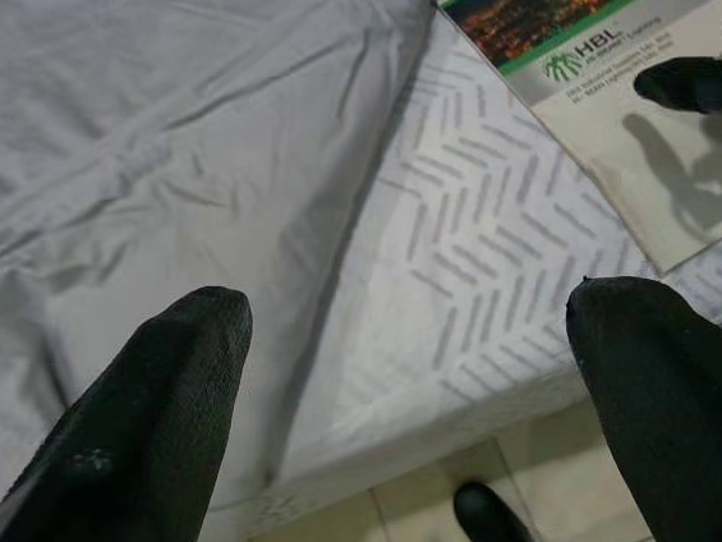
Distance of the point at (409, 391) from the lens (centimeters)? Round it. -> roughly 32 centimeters
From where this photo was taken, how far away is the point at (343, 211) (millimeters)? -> roughly 327 millimeters
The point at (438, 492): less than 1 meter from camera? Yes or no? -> yes
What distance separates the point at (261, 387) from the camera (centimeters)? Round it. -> roughly 29 centimeters
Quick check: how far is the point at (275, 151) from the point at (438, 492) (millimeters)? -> roughly 568 millimeters
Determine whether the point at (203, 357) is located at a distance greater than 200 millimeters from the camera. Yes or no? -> no
